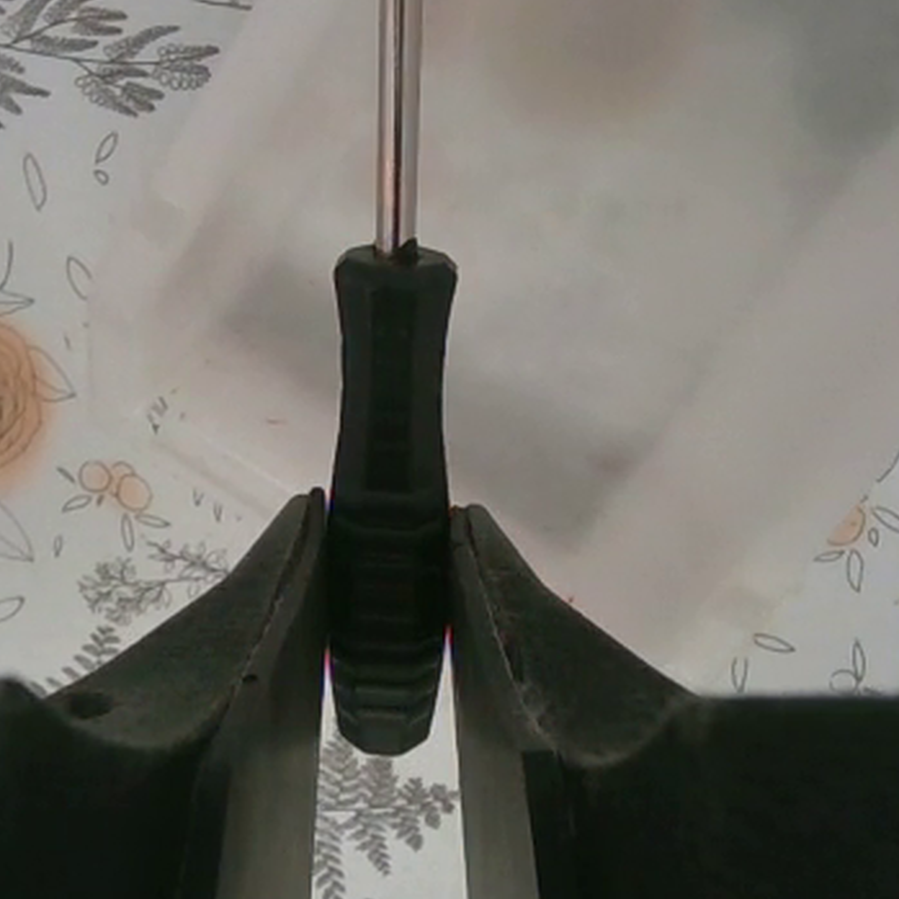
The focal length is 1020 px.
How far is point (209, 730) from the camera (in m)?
0.067
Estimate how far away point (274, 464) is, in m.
0.249
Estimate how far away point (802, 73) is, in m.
0.216
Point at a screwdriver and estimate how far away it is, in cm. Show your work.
Location: (392, 287)
Edges: (337, 265), (455, 267)
Span in pixels = √((455 - 337)² + (267 - 265)²) = 118 px
Real span ≈ 1.5 cm
Depth = focal length · real span / span in pixels = 1020 · 1.5 / 118 = 13.0 cm
